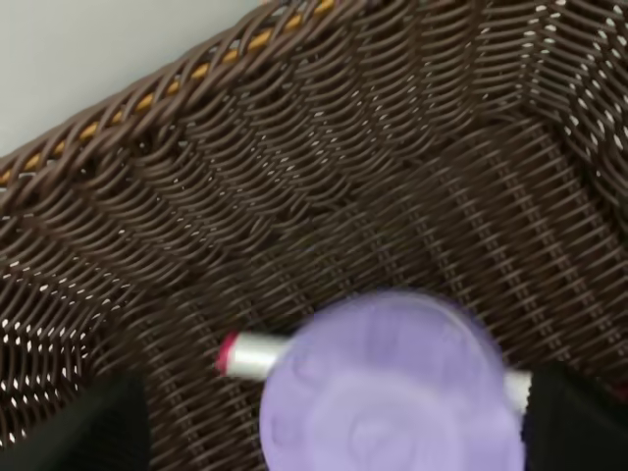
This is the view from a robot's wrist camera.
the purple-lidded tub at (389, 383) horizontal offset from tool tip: 0.7 in to the right
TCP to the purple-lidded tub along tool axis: 1.9 in
